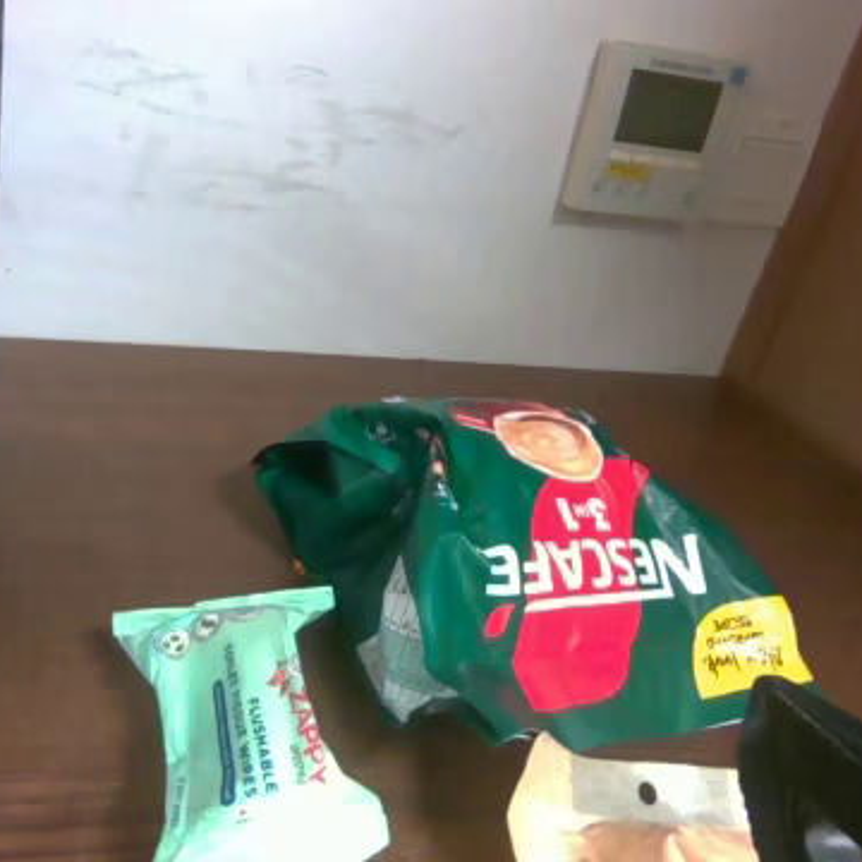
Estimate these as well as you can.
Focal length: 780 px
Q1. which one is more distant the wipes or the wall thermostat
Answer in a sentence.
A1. The wall thermostat, it's more distant.

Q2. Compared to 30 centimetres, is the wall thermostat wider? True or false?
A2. false

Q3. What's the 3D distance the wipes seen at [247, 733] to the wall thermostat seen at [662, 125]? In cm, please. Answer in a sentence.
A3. I'd say 55.3 centimetres.

